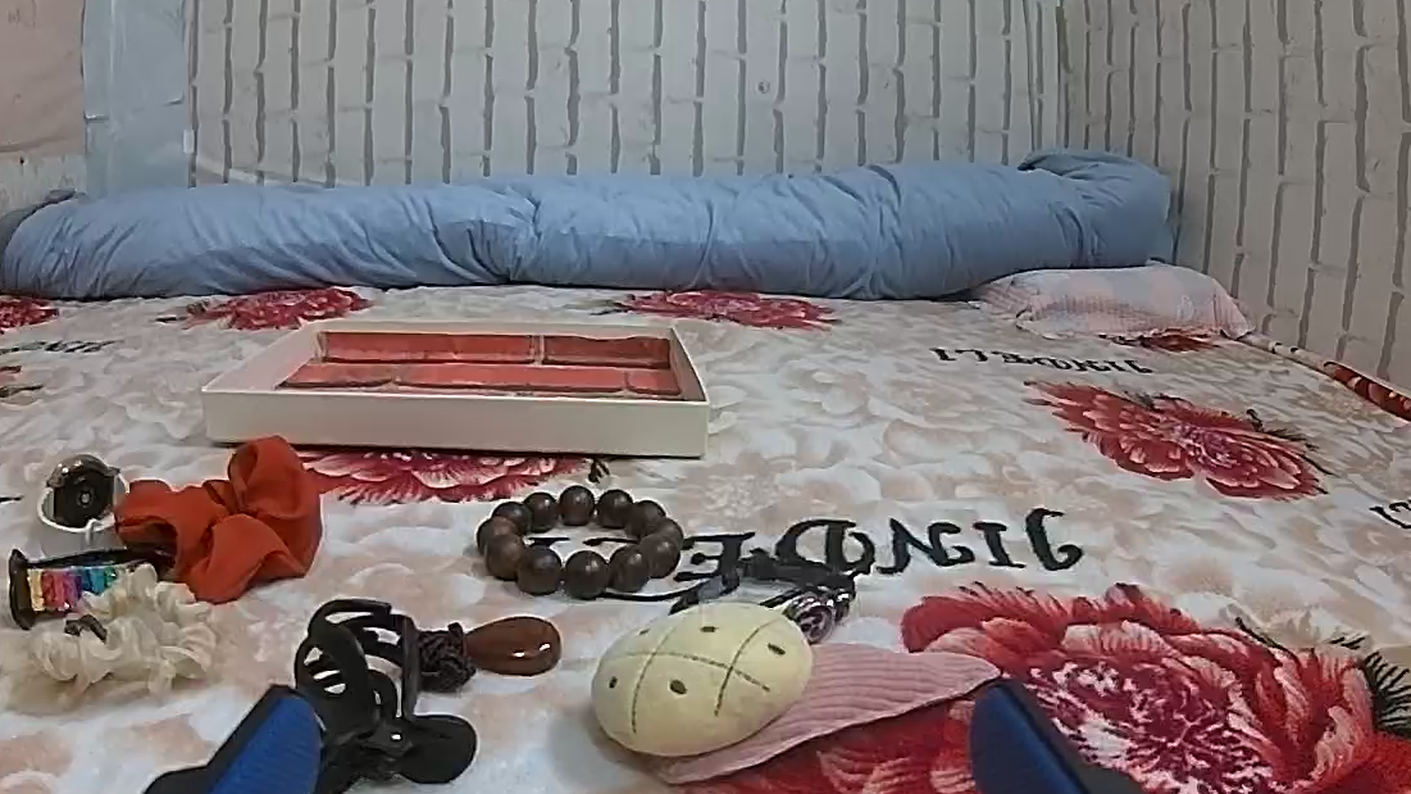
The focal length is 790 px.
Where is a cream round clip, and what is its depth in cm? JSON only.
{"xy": [704, 679], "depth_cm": 19.5}
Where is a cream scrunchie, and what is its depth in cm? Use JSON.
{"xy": [156, 639], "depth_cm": 23.1}
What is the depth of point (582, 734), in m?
0.227
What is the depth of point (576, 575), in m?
0.318
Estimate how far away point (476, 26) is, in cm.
134.0
